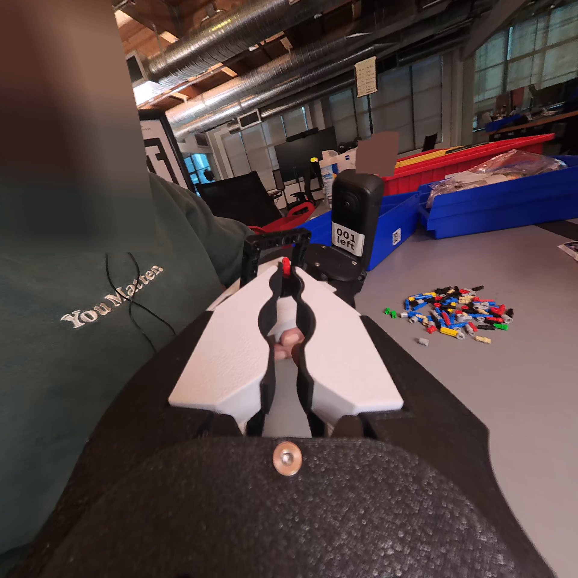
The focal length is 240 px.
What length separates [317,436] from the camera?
221mm

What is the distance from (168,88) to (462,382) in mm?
4740

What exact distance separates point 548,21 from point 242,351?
797.7 centimetres

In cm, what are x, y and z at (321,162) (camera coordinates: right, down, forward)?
(15.4, -61.1, 116.7)

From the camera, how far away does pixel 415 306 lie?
0.350 metres

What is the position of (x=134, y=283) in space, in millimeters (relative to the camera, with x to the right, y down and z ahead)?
(-179, -7, 280)

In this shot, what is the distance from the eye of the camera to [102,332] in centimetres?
24.1

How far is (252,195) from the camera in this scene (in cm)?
137.3

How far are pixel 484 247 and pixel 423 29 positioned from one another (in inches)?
242.30

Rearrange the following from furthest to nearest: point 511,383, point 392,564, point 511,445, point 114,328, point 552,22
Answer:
point 552,22 > point 114,328 > point 511,383 > point 511,445 > point 392,564

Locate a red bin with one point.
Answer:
[469, 156]

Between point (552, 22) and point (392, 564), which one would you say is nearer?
point (392, 564)

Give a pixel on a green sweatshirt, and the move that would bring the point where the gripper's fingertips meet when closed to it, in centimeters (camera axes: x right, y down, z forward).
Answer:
(94, 312), offset (-19.3, 3.8, 8.7)

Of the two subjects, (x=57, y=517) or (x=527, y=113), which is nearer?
(x=57, y=517)

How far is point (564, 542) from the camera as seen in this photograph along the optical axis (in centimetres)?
13.3

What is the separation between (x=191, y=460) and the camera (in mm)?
49

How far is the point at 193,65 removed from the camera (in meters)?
3.174

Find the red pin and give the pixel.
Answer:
[286, 271]

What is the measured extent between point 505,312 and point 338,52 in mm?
5672

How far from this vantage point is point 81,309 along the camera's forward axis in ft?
0.763
